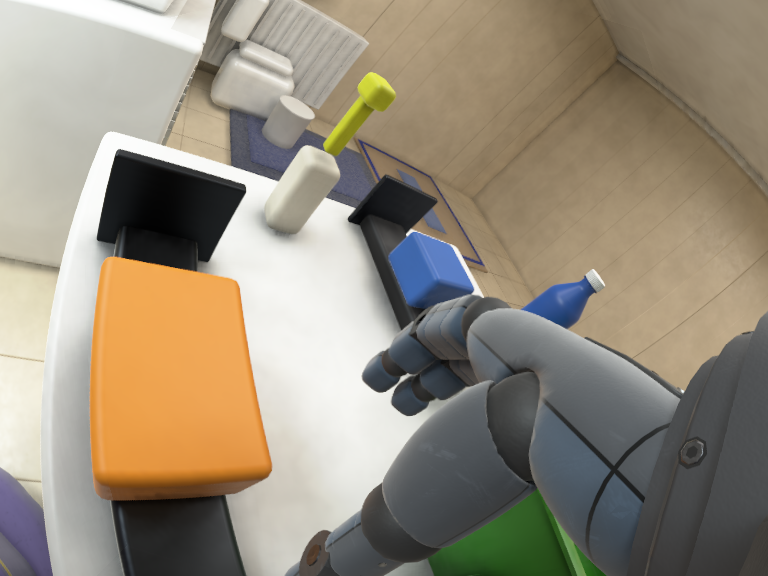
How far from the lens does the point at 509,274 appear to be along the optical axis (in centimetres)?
382.3

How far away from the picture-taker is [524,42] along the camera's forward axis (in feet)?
9.720

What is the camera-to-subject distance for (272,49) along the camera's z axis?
7.203 ft

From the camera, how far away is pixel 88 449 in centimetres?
18.7

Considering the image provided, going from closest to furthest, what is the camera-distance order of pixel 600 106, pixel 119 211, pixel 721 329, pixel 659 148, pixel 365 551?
pixel 365 551 → pixel 119 211 → pixel 721 329 → pixel 659 148 → pixel 600 106

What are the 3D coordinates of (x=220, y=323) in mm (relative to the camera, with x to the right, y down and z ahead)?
(-102, 22, 222)

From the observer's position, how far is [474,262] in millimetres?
3220

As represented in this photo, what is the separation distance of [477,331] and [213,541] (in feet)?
0.705

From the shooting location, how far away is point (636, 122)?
3.170 meters

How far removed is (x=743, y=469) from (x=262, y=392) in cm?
33.4

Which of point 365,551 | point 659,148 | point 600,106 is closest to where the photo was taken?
point 365,551

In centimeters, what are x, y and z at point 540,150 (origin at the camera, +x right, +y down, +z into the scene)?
(185.1, -162.7, 404.2)

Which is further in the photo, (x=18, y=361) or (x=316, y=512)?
(x=18, y=361)

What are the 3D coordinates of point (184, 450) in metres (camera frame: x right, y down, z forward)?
(-0.099, 0.081, 0.160)

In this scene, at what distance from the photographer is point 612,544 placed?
0.039 metres

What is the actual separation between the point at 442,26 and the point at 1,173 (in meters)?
3.192

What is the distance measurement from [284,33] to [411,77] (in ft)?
4.285

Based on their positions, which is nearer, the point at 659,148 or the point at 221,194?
the point at 221,194

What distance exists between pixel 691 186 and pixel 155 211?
4.081 metres

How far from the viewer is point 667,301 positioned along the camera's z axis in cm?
283.3

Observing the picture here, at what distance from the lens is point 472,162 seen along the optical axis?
4.172 meters

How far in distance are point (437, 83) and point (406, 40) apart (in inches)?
22.47

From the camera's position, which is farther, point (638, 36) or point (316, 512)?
point (638, 36)
